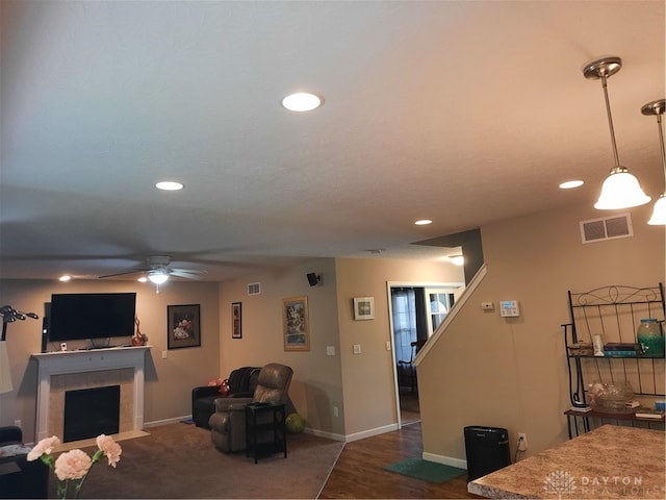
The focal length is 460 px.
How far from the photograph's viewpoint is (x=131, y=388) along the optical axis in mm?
7312

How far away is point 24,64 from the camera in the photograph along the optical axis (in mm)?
1448

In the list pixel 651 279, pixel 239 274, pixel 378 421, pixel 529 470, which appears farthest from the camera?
pixel 239 274

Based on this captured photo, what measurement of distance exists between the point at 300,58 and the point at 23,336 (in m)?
6.94

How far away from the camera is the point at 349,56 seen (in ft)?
4.90

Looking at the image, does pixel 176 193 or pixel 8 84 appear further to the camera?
pixel 176 193

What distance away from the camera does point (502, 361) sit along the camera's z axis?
4.23m

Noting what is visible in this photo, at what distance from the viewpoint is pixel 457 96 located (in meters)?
1.80

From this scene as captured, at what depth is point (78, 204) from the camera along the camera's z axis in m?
3.05

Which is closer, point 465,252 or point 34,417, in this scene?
point 465,252

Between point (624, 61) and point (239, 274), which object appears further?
point (239, 274)

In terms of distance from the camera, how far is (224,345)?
8.34 metres

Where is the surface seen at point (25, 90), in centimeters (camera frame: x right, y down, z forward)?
(-107, -55, 160)

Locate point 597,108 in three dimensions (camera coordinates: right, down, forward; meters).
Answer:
(1.15, -0.61, 2.01)

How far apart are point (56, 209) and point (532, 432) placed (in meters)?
4.12

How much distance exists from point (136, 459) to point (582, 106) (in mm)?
5804

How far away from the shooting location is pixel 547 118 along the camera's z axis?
6.81ft

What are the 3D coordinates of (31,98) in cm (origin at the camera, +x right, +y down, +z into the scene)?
(-108, -54, 166)

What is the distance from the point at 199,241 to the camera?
176 inches

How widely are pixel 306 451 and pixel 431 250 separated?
293cm

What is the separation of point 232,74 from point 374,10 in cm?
54

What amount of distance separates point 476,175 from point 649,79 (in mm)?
1131

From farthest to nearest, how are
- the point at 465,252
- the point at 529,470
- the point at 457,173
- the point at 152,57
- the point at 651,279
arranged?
1. the point at 465,252
2. the point at 651,279
3. the point at 457,173
4. the point at 529,470
5. the point at 152,57
